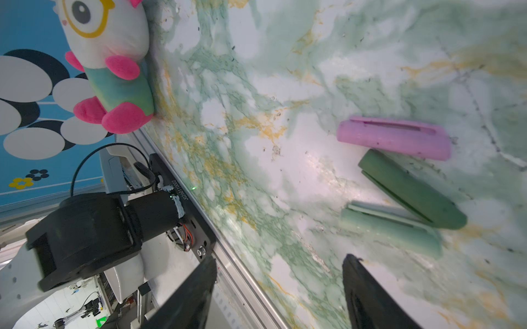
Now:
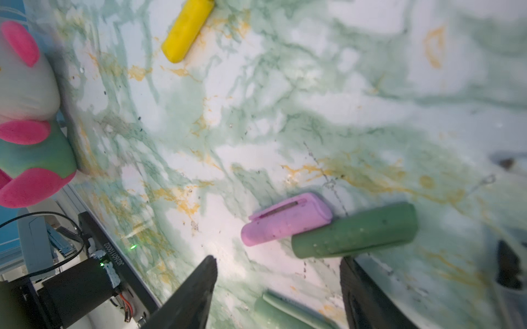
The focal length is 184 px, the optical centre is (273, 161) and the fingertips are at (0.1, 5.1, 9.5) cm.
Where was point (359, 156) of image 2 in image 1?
[512, 39]
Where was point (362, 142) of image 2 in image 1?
[519, 22]
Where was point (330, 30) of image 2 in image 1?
out of view
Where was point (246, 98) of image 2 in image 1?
[369, 1]
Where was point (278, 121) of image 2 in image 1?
[407, 19]
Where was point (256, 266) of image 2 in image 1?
[343, 183]
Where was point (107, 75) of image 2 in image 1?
[204, 9]
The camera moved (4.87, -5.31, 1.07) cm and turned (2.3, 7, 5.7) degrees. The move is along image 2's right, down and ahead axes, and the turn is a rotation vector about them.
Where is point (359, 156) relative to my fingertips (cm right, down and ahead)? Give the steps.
In image 1: (512, 39)
Lens distortion: small
Corrected for the turn = (512, 39) rotated by (-2.3, -7, -5.7) degrees = (445, 45)
Shift in y = 45 - 156 = -111 px
Pixels from centre = 45 - 161 = -116 px
Depth = (focal length * move down - pixels from centre * move ahead) / shift = (184 * (-5.31) - (-116) * 1.07) / (-111) = (-977.04 - (-124.12)) / (-111) = -852.92 / (-111) = 7.7 cm
Right of the camera = (x - centre x) * depth / focal length = (359 - 273) * 7.7 / 184 = 3.6 cm
Down from the camera = (y - centre y) * depth / focal length = (156 - 161) * 7.7 / 184 = -0.2 cm
Offset = (right, down, depth) - fingertips = (3.6, -0.2, 7.7) - (0.1, 5.1, 9.5) = (3.5, -5.3, -1.8) cm
Between the fingers? no
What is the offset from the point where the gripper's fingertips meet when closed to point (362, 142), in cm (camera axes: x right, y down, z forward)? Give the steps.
In image 1: (519, 22)
Lens distortion: small
Corrected for the turn = (519, 22) rotated by (-2.3, -7, -5.7) degrees = (448, 31)
Shift in y = 31 - 142 = -111 px
Pixels from centre = 31 - 161 = -130 px
Depth = (focal length * move down - pixels from centre * move ahead) / shift = (184 * (-5.31) - (-130) * 1.07) / (-111) = (-977.04 - (-139.1)) / (-111) = -837.94 / (-111) = 7.5 cm
Right of the camera = (x - centre x) * depth / focal length = (362 - 273) * 7.5 / 184 = 3.6 cm
Down from the camera = (y - centre y) * depth / focal length = (142 - 161) * 7.5 / 184 = -0.8 cm
Offset = (right, down, depth) - fingertips = (3.6, -0.8, 7.5) - (0.1, 5.1, 9.5) = (3.5, -5.9, -2.0) cm
Between the fingers? no
